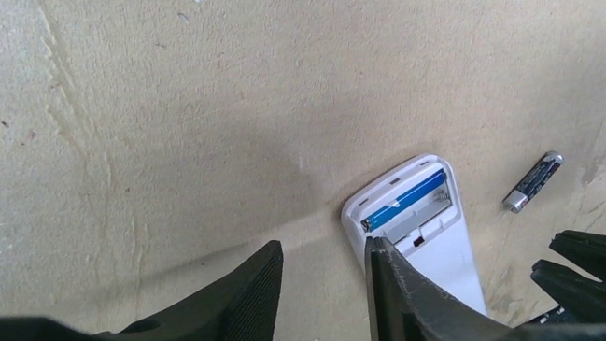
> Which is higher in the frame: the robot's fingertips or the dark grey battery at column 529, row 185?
The dark grey battery at column 529, row 185.
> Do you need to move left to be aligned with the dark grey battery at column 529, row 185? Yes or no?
No.
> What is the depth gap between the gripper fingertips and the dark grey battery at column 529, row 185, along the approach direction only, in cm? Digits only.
6.4
